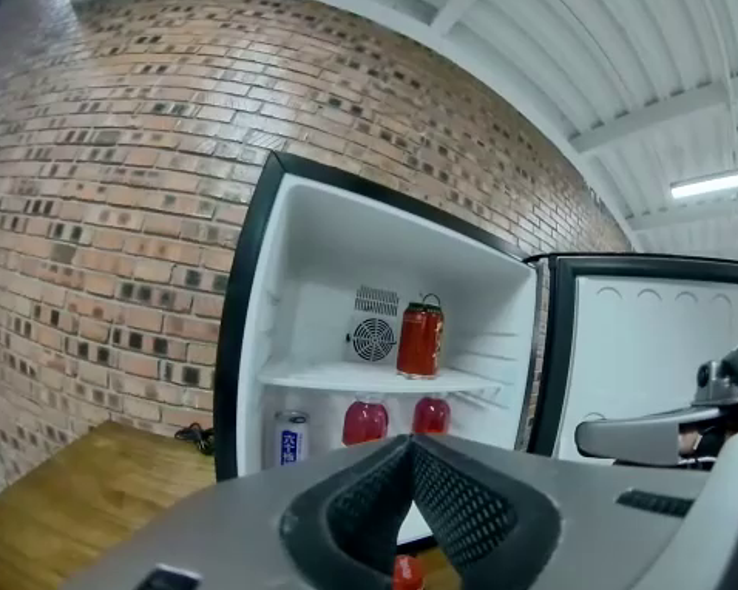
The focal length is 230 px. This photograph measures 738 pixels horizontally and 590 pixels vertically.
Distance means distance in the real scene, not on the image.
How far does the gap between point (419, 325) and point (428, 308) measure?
29 millimetres

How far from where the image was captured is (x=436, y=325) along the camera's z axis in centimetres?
33.2

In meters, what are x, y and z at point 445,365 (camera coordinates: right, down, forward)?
(0.164, 0.152, 0.470)

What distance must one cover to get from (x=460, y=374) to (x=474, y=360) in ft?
0.125

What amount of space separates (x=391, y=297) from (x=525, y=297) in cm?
24.6

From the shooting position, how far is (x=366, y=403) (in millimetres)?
303

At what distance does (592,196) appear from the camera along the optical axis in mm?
1314

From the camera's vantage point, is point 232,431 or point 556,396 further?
point 556,396

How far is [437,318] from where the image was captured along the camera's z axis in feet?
1.097

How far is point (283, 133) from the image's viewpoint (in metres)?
0.605

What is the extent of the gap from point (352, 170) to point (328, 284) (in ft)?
1.418

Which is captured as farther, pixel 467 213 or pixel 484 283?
pixel 467 213

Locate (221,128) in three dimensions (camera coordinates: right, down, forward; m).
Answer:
(-0.427, -0.469, 0.551)

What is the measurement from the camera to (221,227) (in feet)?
1.832

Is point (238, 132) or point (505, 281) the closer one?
point (505, 281)

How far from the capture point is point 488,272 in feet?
1.158

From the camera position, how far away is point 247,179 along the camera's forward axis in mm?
582

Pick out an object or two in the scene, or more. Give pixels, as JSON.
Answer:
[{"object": "bottle", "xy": [406, 587]}]
